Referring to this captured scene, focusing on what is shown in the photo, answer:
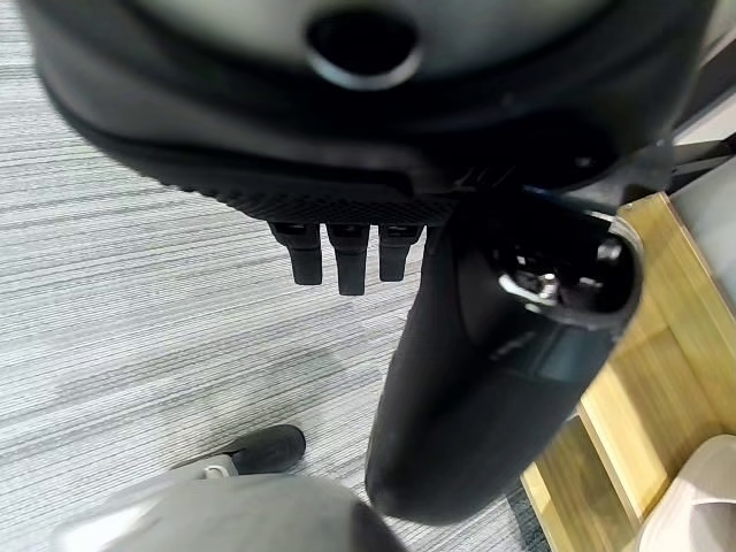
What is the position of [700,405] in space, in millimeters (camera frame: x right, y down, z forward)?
(411, 150, 449)

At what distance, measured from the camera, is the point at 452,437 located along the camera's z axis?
66 mm

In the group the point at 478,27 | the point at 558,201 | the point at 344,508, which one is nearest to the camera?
the point at 478,27

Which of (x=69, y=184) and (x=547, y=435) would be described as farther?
(x=69, y=184)

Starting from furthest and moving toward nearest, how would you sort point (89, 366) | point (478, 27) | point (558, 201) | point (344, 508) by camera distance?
point (89, 366) > point (344, 508) > point (558, 201) > point (478, 27)

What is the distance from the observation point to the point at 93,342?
1.549 feet

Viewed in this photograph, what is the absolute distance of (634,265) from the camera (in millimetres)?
60

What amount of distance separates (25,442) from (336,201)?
0.590 m

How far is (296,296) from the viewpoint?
58.1 centimetres

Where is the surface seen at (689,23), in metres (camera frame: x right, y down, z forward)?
(0.036, -0.031, 0.040)

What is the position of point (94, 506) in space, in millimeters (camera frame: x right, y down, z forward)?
(-353, 265, 422)

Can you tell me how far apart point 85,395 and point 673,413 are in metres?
0.747

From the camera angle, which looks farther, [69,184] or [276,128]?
[69,184]

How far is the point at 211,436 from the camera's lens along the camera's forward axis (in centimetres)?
48.4

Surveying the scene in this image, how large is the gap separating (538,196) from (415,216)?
25 mm

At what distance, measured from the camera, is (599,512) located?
0.544 meters

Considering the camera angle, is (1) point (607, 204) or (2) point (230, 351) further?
(2) point (230, 351)

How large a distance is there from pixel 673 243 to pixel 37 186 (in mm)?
893

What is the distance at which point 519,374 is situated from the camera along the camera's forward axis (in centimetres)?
5.6

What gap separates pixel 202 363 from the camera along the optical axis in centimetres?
50.6

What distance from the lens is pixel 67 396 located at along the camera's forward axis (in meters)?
0.446

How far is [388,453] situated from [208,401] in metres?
0.501

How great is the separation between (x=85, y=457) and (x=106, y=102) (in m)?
0.565
